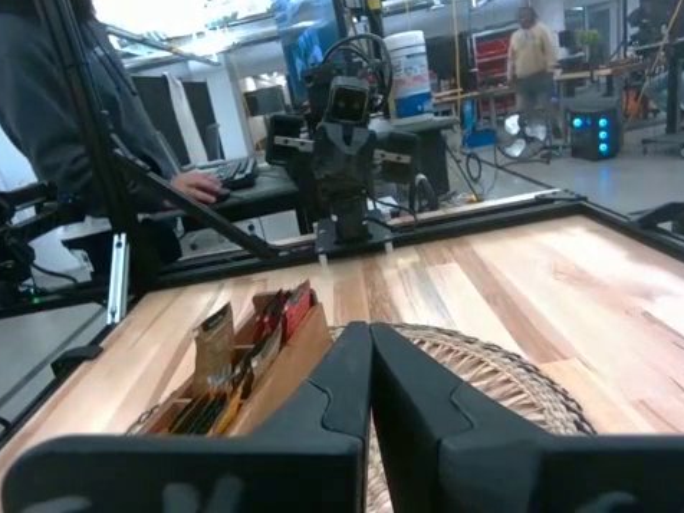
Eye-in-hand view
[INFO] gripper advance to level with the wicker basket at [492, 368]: 24.9 centimeters
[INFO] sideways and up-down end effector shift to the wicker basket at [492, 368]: right 13.6 centimeters, down 17.6 centimeters
